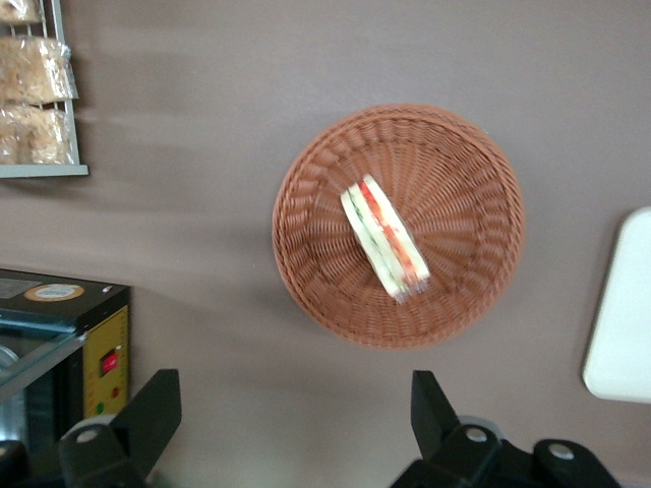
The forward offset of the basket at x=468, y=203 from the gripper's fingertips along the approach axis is 34.2 centimetres.
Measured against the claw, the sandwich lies right.
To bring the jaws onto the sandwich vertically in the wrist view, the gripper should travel 1.8 centimetres up.
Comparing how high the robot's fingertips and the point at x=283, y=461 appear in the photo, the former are higher.
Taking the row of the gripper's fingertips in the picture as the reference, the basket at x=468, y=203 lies above it.
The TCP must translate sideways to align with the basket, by 18.9 centimetres right.
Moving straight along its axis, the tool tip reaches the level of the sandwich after 27.0 centimetres.
